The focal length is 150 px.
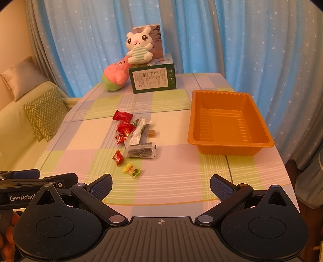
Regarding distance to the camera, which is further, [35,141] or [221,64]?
[35,141]

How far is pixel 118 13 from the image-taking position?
2.405ft

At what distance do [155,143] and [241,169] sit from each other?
9.28 inches

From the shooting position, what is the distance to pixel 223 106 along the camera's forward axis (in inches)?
19.87

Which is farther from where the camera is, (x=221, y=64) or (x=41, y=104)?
(x=41, y=104)

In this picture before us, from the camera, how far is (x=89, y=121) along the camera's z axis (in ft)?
1.857

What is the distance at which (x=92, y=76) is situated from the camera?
1150 mm

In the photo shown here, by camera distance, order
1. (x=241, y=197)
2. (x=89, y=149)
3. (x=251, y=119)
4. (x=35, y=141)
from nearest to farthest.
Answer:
(x=241, y=197), (x=251, y=119), (x=89, y=149), (x=35, y=141)

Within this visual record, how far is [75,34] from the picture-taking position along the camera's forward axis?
883mm

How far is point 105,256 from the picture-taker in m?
0.035

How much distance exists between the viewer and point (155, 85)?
0.656 m

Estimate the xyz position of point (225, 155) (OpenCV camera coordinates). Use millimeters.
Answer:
(167, 42, 367)

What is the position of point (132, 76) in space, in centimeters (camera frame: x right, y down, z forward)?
(-12.7, -28.0, 63.1)

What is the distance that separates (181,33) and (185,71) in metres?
0.260

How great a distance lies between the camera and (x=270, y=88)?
0.777 metres

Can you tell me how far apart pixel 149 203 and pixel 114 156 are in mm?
171

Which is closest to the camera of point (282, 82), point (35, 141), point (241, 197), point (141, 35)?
point (241, 197)

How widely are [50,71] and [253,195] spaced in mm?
1798

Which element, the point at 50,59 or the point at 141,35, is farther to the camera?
the point at 50,59

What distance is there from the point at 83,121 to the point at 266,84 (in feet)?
3.520

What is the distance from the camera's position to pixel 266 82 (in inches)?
29.70

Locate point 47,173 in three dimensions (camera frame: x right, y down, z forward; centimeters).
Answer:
(-37.3, 11.2, 38.4)

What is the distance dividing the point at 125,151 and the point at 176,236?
36.9 centimetres
